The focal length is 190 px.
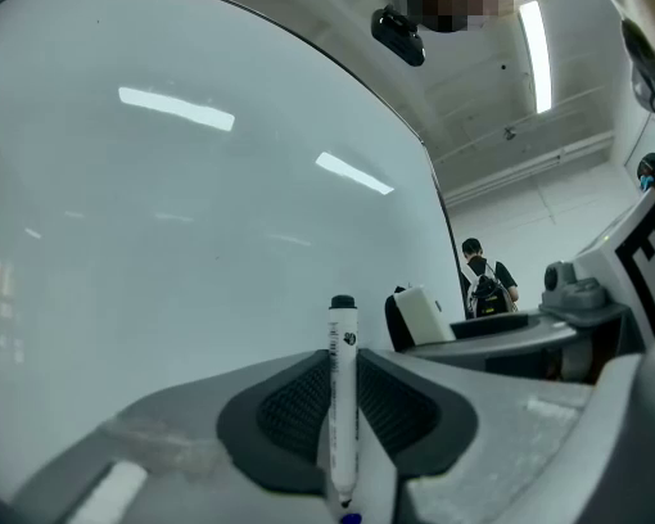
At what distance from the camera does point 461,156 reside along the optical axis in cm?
253.7

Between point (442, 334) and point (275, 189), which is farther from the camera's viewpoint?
point (275, 189)

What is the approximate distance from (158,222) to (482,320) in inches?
9.64

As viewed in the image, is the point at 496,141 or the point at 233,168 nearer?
the point at 233,168

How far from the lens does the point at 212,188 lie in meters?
0.128

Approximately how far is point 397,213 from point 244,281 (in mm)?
250

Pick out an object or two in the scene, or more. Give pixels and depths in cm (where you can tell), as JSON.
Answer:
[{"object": "marker", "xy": [340, 407], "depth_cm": 10.4}, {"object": "person", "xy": [483, 283]}]

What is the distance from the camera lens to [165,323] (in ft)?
0.311

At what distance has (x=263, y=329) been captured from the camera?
0.132 metres

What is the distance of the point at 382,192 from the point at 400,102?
2909mm

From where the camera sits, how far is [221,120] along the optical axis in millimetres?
139

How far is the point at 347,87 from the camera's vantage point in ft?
1.009

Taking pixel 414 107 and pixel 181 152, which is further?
pixel 414 107

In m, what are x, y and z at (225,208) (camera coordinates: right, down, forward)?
(-0.076, -0.039, 0.132)

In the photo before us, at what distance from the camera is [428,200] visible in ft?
1.339

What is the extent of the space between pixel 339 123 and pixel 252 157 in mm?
175

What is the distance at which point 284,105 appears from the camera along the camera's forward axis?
190 millimetres

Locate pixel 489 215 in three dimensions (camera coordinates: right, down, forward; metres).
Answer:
(2.474, -0.688, 2.362)
